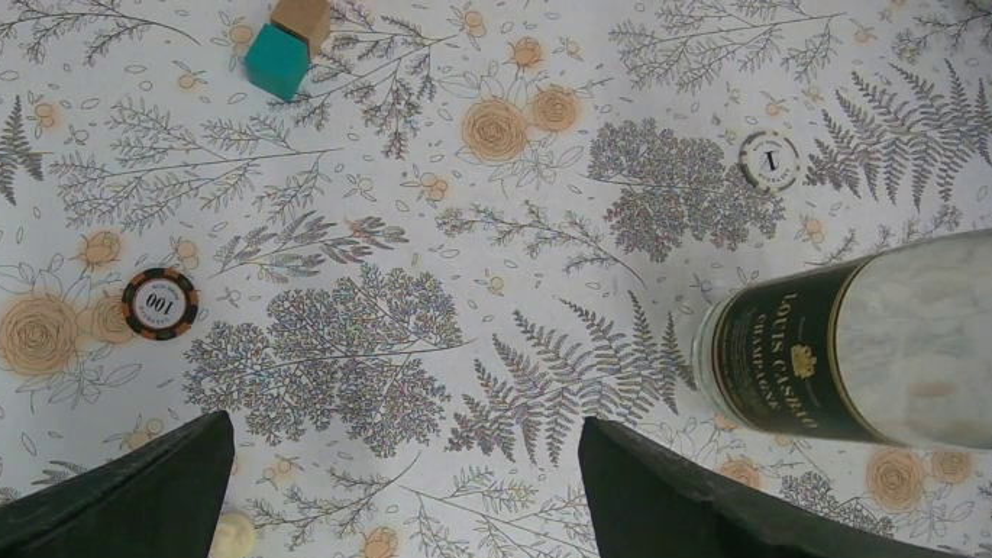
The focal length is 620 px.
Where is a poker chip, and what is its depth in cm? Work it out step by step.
Pixel: (161, 296)
Edge pixels: (122, 303), (197, 303)
Size in pixels = 197 - 122 = 75 px
Actual size ≈ 3.9 cm
Distance from the camera = focal length × actual size / size in pixels = 620 × 3.9 / 75 = 32.2 cm
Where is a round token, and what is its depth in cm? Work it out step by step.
Pixel: (766, 151)
Edge pixels: (753, 135), (787, 186)
Size in pixels = √((787 - 753)² + (186 - 135)²) = 61 px
Actual size ≈ 3.8 cm
Distance from the camera = focal length × actual size / size in pixels = 620 × 3.8 / 61 = 38.6 cm
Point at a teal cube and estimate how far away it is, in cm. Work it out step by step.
Pixel: (277, 58)
Edge pixels: (249, 48), (303, 74)
Size in pixels = √((303 - 249)² + (74 - 48)²) = 60 px
Actual size ≈ 3.0 cm
Distance from the camera = focal length × actual size / size in pixels = 620 × 3.0 / 60 = 31.0 cm
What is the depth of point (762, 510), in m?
0.089
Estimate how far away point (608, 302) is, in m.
0.369
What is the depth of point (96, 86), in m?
0.344
